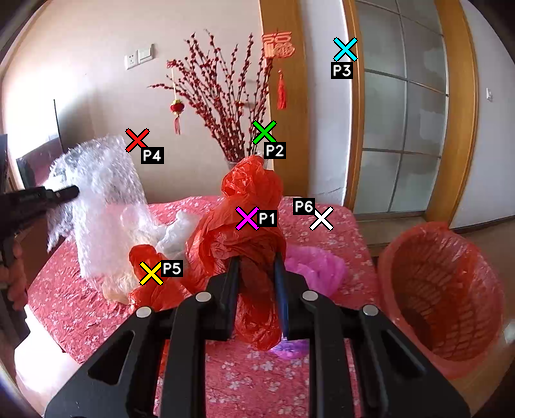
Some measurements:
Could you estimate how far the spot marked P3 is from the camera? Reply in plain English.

The camera sees the spot marked P3 at a depth of 567 millimeters.

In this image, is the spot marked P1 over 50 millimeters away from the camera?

Yep

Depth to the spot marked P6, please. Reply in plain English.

The camera is separated from the spot marked P6 by 349 millimeters.

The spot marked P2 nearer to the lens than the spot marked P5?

Nope

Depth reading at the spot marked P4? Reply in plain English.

The camera depth at the spot marked P4 is 862 millimeters.

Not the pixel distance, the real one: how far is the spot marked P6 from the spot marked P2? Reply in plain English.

The direct distance between the spot marked P6 and the spot marked P2 works out to 588 millimeters.

